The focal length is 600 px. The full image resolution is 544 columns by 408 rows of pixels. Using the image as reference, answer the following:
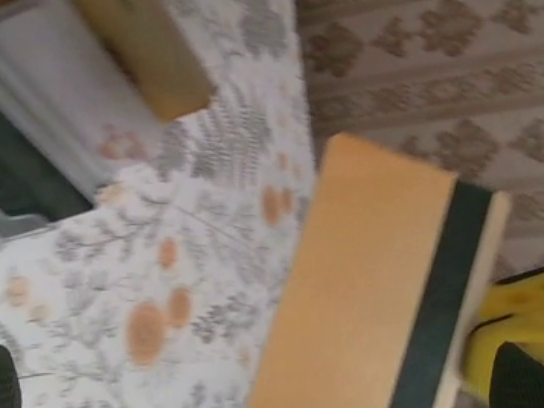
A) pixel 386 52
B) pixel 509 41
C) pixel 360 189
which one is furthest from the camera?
pixel 386 52

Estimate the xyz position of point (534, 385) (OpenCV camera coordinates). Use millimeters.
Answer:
(36, 25, 84)

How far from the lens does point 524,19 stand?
0.64 m

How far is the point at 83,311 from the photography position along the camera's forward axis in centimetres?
32.4

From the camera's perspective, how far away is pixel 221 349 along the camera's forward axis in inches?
18.01

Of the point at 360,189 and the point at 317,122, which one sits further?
the point at 317,122

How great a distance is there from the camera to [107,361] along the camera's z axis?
0.34 metres

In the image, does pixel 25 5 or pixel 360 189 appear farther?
pixel 25 5

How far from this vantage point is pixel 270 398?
0.14 metres

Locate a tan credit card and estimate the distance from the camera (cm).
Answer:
[358,321], 14.8 cm

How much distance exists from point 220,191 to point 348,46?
0.33 m

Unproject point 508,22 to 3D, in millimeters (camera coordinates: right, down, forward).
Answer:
(258, -199, 644)

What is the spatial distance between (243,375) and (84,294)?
0.648 feet

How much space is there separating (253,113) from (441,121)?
0.26 metres

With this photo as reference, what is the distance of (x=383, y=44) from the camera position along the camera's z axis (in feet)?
2.30

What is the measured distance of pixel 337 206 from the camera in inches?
5.71

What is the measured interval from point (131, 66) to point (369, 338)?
15.7cm

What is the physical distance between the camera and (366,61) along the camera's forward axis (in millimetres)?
712
